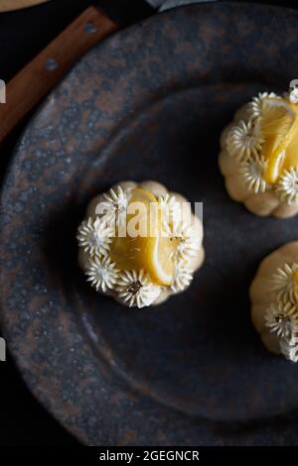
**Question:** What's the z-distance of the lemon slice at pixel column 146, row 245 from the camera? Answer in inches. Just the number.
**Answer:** 21

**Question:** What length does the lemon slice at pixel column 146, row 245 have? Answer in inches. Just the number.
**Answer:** 2

